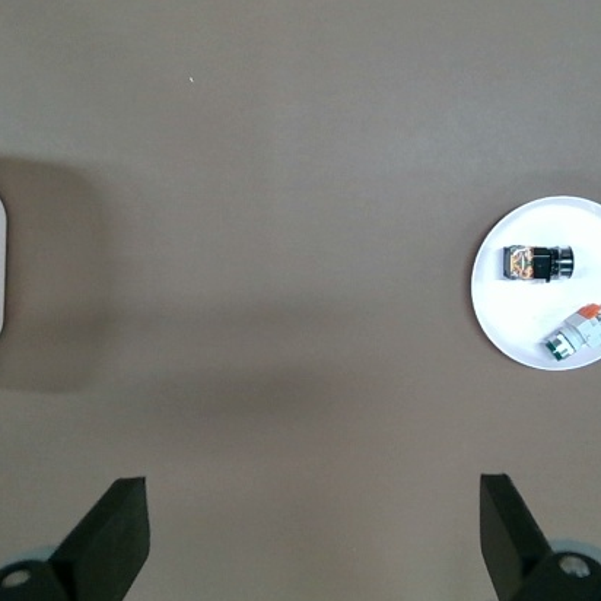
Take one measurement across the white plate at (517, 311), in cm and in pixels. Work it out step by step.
Actual size: about 18.4 cm
Edges: (559, 197), (559, 369)
Size in the image = 369 - 197 = 172 px
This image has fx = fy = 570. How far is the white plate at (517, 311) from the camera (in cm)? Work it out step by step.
Depth = focal length * actual size / size in the image = 570 * 18.4 / 172 = 61.0 cm
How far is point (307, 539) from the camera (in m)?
0.651
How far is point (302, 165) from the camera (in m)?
0.602
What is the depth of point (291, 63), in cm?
59.0
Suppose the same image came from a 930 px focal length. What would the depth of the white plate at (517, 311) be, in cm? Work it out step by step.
Depth = focal length * actual size / size in the image = 930 * 18.4 / 172 = 99.5 cm
